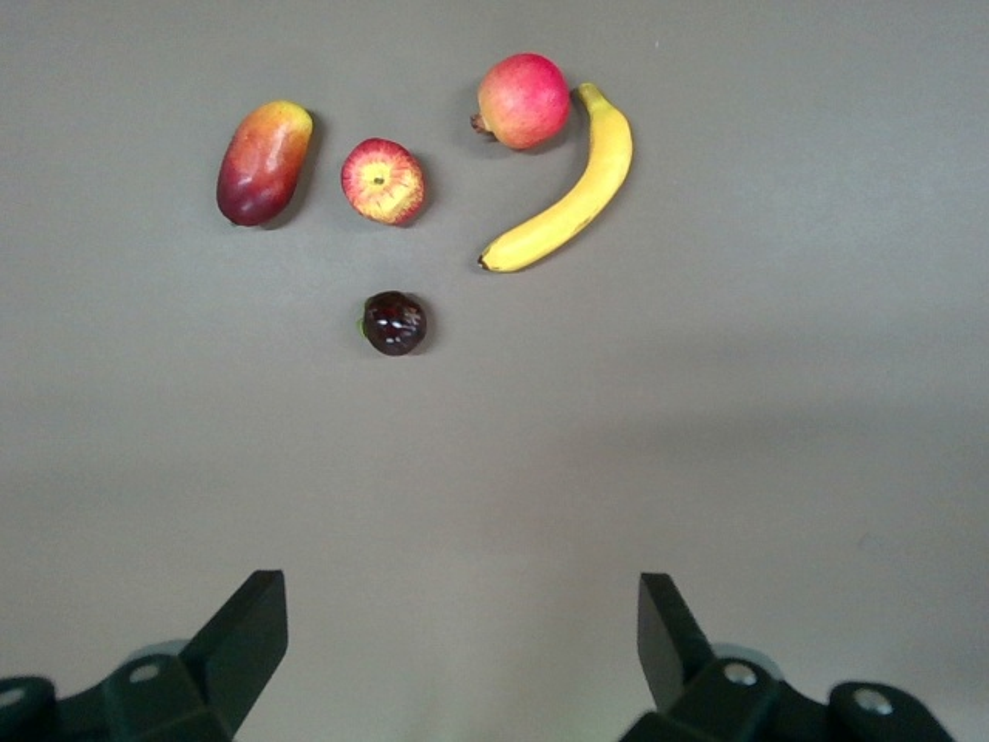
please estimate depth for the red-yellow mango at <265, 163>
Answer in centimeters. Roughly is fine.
53 centimeters
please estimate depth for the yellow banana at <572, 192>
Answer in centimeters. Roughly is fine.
54 centimeters
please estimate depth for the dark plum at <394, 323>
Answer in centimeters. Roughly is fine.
55 centimeters
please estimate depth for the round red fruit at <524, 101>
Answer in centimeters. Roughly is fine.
50 centimeters
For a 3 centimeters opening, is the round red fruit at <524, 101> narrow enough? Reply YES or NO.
NO
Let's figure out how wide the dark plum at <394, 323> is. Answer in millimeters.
56 millimeters
